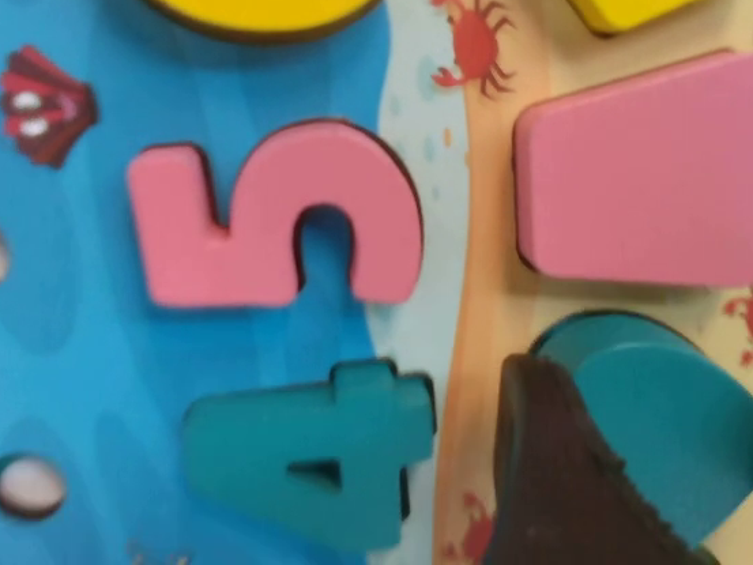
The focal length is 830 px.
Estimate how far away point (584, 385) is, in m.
0.112
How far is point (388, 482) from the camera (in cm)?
12.1
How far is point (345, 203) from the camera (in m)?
0.107
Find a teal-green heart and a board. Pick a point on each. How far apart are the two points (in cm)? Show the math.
Teal-green heart: at (673, 422), depth ≈ 11.5 cm
Board: at (95, 362), depth ≈ 12.1 cm
Offset in the image plane ≈ 8.2 cm
Depth offset = 12.1 - 11.5 = 0.6 cm
Straight-line distance = sqrt(offset in the image plane^2 + depth offset^2) = sqrt(8.2^2 + 0.6^2) = 8.2 cm
